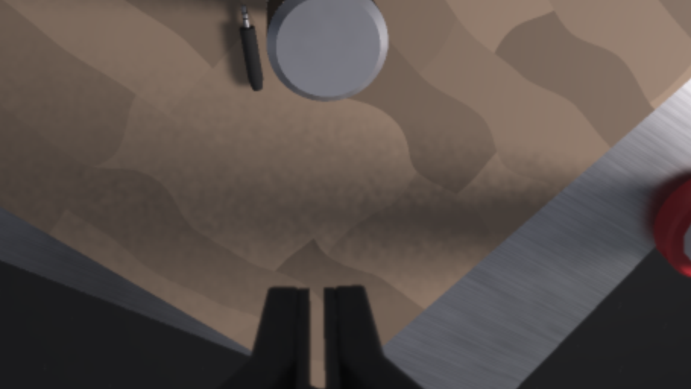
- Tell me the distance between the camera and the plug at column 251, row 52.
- 40.5 centimeters
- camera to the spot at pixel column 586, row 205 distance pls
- 50.5 centimeters
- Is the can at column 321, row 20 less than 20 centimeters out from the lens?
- no
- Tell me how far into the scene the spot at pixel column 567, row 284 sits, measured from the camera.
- 54.4 centimeters
